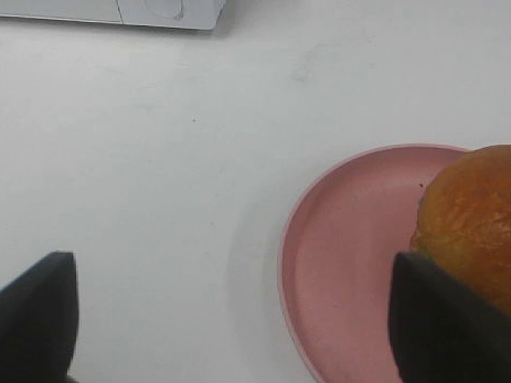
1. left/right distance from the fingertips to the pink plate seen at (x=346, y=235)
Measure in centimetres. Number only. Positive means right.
8.3
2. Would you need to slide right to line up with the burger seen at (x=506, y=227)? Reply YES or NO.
YES
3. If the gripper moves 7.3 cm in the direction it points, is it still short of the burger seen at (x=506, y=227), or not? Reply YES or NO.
YES
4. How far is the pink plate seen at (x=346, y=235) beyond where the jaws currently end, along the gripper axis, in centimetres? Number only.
23.9
